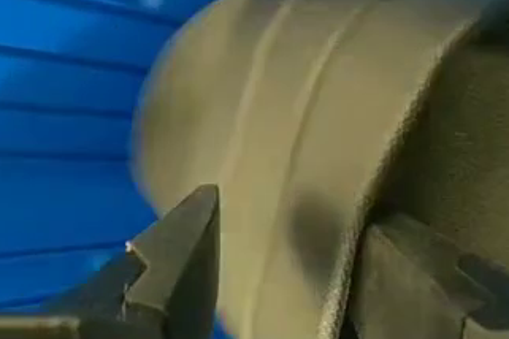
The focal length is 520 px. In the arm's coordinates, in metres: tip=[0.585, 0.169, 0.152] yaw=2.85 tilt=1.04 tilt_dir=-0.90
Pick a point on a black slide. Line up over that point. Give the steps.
Black slide: pixel (298, 255)
Spot straight below the gripper: (278, 207)
Offset right in the picture ≈ 0.007 m
Offset up in the picture ≈ -0.010 m
Picture right, in the arm's axes = (cos(yaw), sin(yaw)) = (cos(2.85), sin(2.85)) = (-0.958, 0.287)
Picture up, in the arm's axes = (-sin(yaw), cos(yaw)) = (-0.287, -0.958)
Move = offset right × picture right + offset up × picture up = 0.007 × (-0.958, 0.287) + (-0.010) × (-0.287, -0.958) = (-0.004, 0.012) m
Target = tip + move = (0.585, 0.169) + (-0.004, 0.012) = (0.581, 0.181) m
Distance to move = √((-0.004)² + 0.012²) = 0.013 m
Lined up before the move (within 0.02 m)? 0.013 < 0.02, so yes
